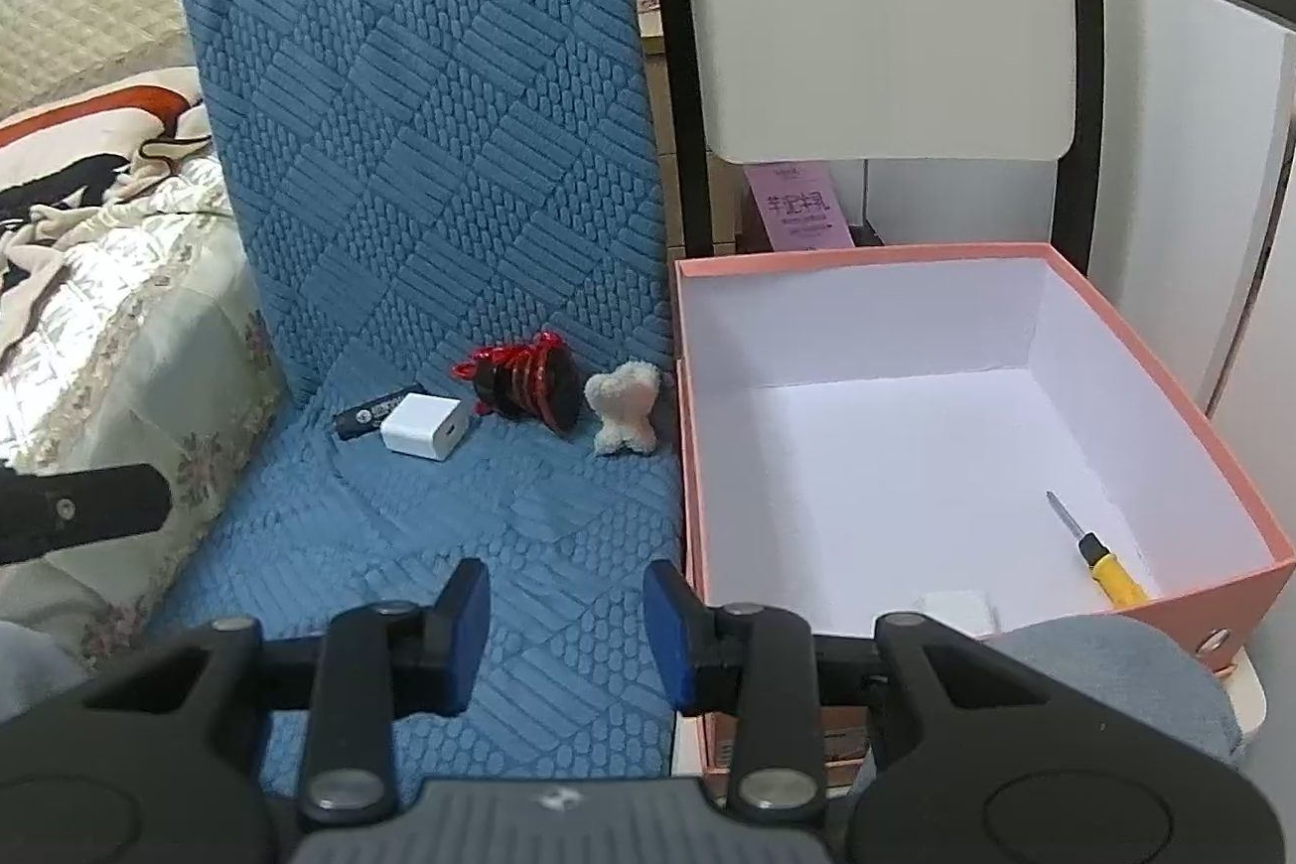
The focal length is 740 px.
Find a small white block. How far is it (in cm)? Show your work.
Position in the image: (428, 425)
Edges: (386, 417), (464, 434)
Span in pixels = sqrt((464 - 386)^2 + (434 - 417)^2) = 80 px
Real span ≈ 6.4 cm
Distance from the camera = focal length * real span / span in pixels = 740 * 6.4 / 80 = 59.2 cm
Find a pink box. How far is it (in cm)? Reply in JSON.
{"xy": [880, 411], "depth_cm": 52.5}
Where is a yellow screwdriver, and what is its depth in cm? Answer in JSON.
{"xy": [1123, 591], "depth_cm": 34.1}
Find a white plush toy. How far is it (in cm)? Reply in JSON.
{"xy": [627, 393], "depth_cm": 51.2}
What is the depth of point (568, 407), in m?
0.566
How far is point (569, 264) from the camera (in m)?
0.553
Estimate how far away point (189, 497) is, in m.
0.509
